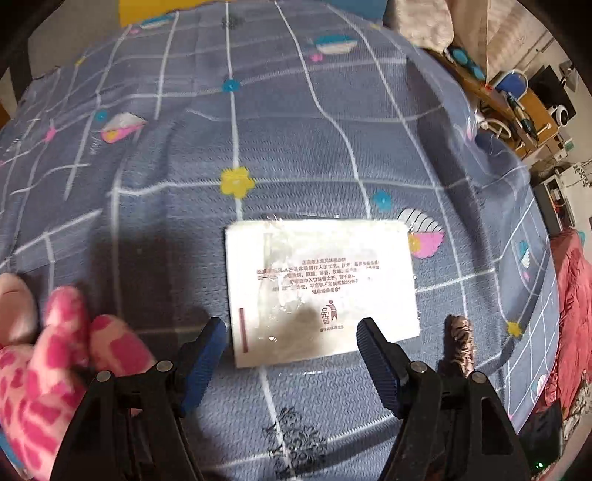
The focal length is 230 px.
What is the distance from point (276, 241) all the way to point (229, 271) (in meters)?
0.037

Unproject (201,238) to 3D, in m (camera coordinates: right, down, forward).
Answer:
(-0.060, -0.014, 0.146)

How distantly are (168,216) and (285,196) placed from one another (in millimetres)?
87

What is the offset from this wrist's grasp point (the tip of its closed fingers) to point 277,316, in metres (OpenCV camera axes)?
(-0.008, 0.003, 0.014)

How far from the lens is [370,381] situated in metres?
0.150

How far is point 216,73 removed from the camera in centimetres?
23.3

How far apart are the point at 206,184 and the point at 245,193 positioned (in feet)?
0.102

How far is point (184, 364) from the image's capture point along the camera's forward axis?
74 millimetres

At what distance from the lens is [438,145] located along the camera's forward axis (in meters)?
0.206

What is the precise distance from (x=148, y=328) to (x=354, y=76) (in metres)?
0.357

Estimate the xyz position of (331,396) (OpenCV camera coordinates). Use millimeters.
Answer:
(30, 101, 142)

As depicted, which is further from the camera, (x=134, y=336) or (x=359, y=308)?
(x=359, y=308)

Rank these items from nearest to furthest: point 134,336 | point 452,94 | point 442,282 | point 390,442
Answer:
point 134,336 → point 390,442 → point 442,282 → point 452,94

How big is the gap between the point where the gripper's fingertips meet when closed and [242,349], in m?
0.038

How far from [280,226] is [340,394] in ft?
0.429

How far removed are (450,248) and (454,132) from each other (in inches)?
5.90

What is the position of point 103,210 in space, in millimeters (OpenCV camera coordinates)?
(-141, -36, 126)

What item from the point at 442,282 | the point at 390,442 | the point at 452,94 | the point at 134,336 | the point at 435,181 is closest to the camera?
the point at 134,336

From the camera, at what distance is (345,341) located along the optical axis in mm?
151

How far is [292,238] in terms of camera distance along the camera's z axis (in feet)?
0.521

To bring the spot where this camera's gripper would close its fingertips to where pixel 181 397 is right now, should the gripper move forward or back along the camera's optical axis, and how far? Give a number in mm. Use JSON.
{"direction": "back", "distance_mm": 70}

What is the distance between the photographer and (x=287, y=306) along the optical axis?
148 mm

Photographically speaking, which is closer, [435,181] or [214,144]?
[214,144]

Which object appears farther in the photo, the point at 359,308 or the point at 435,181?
the point at 435,181

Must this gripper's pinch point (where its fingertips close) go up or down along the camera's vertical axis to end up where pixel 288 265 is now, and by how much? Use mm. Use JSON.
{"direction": "up", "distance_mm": 30}

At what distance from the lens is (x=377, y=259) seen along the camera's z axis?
171 mm

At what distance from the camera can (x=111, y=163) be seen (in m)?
0.143
